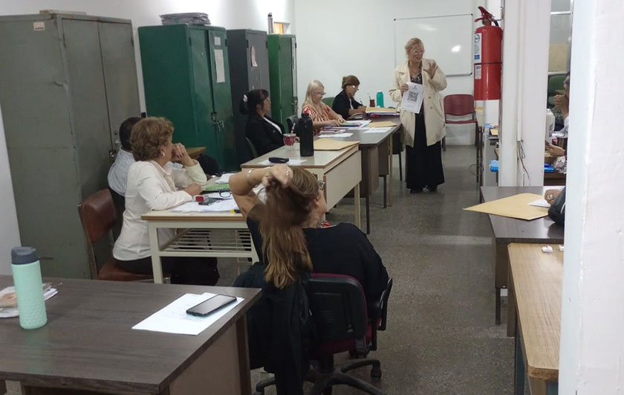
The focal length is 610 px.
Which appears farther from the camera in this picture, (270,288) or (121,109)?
(121,109)

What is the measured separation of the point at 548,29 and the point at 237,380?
2494 mm

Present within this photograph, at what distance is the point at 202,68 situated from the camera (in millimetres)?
5441

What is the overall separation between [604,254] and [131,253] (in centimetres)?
267

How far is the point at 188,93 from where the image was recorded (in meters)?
5.28

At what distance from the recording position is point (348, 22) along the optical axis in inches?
386

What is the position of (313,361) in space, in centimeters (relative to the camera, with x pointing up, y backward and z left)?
(-72, -270, -1)

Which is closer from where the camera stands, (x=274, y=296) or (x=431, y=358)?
(x=274, y=296)

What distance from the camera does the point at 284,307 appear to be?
2141 mm

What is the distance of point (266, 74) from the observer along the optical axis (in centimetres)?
721

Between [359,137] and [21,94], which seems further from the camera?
[359,137]

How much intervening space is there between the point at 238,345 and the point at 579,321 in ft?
4.14

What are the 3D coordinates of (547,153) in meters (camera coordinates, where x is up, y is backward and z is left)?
(0.27, -3.82, -1.46)

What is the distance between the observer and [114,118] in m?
4.25

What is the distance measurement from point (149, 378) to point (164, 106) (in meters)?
4.25

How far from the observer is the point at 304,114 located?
14.8 feet

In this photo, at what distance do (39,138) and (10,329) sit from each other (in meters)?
2.31

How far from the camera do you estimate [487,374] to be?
2807mm

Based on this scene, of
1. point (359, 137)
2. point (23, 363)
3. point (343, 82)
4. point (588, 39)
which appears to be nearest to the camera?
point (588, 39)

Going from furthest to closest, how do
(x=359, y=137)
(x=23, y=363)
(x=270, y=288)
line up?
(x=359, y=137)
(x=270, y=288)
(x=23, y=363)

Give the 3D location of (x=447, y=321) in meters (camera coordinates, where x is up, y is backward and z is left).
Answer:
(-0.68, -3.38, -0.75)

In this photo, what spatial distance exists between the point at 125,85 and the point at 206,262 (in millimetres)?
1733

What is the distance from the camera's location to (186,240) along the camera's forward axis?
11.0ft
